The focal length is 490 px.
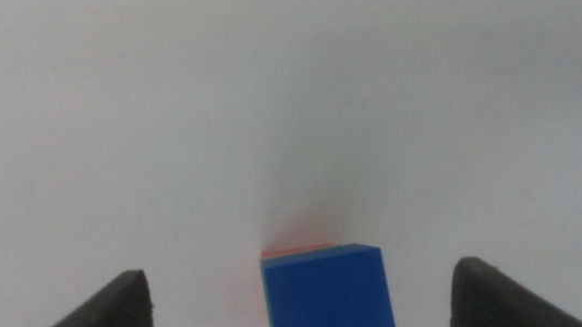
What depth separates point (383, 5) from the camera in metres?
0.360

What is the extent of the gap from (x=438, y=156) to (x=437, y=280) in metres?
0.086

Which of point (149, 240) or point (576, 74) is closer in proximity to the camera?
point (149, 240)

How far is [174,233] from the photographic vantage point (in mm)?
326

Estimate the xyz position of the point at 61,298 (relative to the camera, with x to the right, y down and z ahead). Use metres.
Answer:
(-0.146, 0.086, 0.315)

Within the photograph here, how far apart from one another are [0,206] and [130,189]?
0.268 ft

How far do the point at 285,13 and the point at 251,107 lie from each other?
0.238 feet

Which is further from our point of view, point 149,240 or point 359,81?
point 359,81

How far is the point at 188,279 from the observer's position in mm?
322

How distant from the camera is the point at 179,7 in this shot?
0.350 m

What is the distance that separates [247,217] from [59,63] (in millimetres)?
164

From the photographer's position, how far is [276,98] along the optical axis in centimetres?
34.6

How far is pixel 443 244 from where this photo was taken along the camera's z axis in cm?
33.7

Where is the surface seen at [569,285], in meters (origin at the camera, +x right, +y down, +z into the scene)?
(0.193, 0.084, 0.339)

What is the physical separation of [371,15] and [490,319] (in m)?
0.296

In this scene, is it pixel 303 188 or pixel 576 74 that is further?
pixel 576 74

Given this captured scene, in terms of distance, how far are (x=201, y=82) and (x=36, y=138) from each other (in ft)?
0.373

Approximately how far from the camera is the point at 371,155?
1.126ft

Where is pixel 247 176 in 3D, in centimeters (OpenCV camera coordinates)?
(-2.9, 0.9, 33.6)

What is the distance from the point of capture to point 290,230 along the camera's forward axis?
1.087ft

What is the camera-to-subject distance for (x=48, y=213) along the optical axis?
12.70 inches
